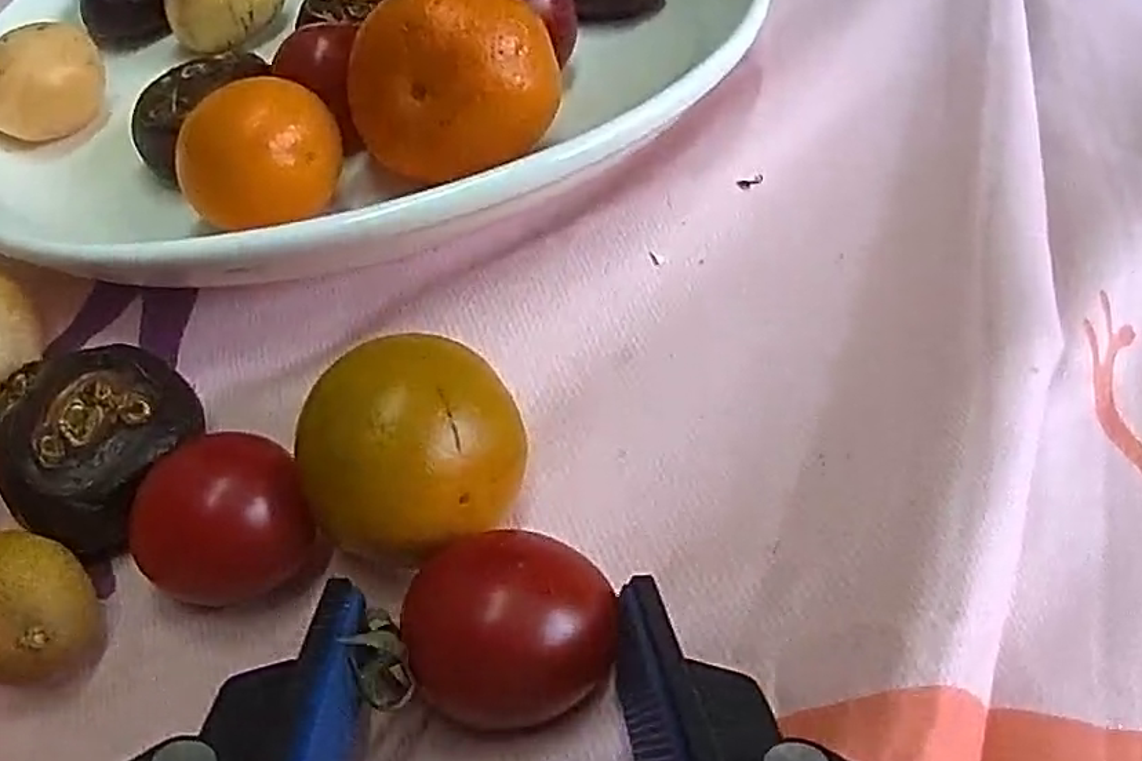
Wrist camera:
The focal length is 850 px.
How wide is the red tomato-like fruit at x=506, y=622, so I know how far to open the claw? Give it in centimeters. About 2.9 centimeters, judging by the image.
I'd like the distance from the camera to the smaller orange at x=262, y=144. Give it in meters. Depth: 0.168 meters.
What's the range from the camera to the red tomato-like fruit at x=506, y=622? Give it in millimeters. I'd estimate 107 millimeters.
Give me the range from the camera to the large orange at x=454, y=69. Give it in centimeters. 16.1 centimeters, roughly.
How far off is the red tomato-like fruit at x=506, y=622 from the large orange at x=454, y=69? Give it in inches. Looks like 4.3 inches.
